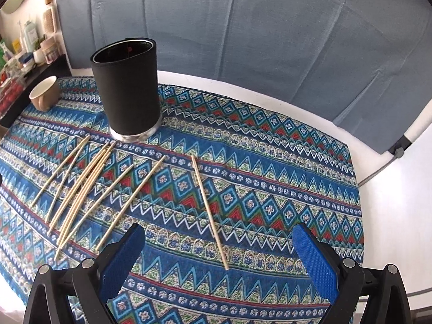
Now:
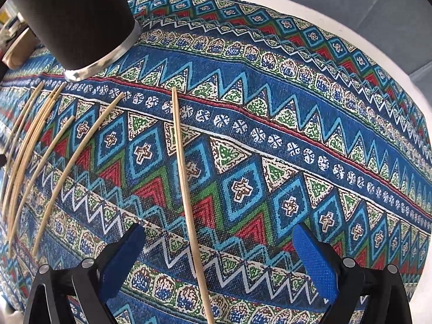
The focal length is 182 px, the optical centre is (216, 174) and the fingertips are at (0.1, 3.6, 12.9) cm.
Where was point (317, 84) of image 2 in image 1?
[259, 148]
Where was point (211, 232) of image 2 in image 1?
[218, 216]
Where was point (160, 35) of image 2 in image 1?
[176, 122]
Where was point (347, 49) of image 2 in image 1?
[281, 120]
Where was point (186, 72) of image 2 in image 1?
[196, 147]
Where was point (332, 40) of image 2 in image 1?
[271, 117]
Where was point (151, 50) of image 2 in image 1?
[174, 132]
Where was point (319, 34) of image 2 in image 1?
[263, 115]
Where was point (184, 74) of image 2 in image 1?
[195, 148]
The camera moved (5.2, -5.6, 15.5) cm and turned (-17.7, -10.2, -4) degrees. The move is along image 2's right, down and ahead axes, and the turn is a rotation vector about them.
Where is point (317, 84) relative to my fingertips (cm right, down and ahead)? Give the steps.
In image 1: (259, 148)
Lens distortion: too large to triangulate
Estimated depth ≈ 13.7 cm
Right of the camera ≈ 9.6 cm
Down from the camera ≈ -8.4 cm
From the fingertips = (right, down, depth) - fingertips = (9.6, -8.4, 13.7) - (0.1, 3.6, 12.9) = (9.5, -12.0, 0.8) cm
Is that point where the fingertips would close? no
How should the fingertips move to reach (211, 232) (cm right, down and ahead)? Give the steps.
In image 1: (218, 216)
Lens distortion: small
Without the rotation = (218, 216) rotated by (17.7, 10.2, 4) degrees = (250, 160)
Shift in y = 160 - 232 = -72 px
Pixels from centre = 160 - 174 = -14 px
Depth = (focal length · move down - pixels from centre · move ahead) / shift = (182 · (-5.6) - (-14) · 15.5) / (-72) = (-1019.2 - (-217)) / (-72) = -802.2 / (-72) = 11.1 cm
Right of the camera = (x - centre x) · depth / focal length = (211 - 216) · 11.1 / 182 = -0.3 cm
Down from the camera = (y - centre y) · depth / focal length = (232 - 174) · 11.1 / 182 = 3.5 cm
From the fingertips = (right, down, depth) - fingertips = (-0.3, 3.5, 11.1) - (0.1, 3.6, 12.9) = (-0.4, -0.1, -1.8) cm
Is that point where the fingertips would close? yes
